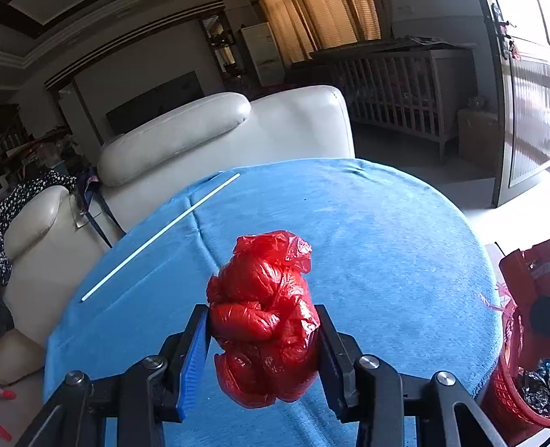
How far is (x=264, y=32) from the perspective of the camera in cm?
378.8

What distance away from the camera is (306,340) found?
0.316 feet

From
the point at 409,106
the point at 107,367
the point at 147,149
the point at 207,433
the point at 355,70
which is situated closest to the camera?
the point at 207,433

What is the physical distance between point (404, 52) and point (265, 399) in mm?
2098

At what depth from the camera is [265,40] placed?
3.871 meters

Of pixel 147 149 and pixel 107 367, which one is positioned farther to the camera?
pixel 147 149

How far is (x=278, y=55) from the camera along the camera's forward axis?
4073 mm

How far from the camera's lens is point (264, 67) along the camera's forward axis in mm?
4100

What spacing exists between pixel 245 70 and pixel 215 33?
0.915 meters

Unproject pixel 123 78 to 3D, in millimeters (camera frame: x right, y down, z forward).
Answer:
(-2518, -2550, 3578)

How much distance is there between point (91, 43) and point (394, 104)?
460.2cm

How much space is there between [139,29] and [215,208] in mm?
4632

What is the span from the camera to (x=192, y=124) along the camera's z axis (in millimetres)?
743

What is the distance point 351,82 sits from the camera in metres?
2.216

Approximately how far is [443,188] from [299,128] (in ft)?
3.829

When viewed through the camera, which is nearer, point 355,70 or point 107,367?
point 107,367

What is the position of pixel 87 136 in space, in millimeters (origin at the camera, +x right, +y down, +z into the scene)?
(-3190, -1574, 3637)

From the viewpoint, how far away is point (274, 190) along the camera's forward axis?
2.160ft

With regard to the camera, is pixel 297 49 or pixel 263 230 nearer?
pixel 263 230

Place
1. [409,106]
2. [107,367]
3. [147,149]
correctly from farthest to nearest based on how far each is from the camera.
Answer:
[409,106] > [147,149] > [107,367]

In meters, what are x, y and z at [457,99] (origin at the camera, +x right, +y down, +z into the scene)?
(1.368, -0.946, 1.503)

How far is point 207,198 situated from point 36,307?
0.885m

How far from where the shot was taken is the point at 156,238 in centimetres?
63.5
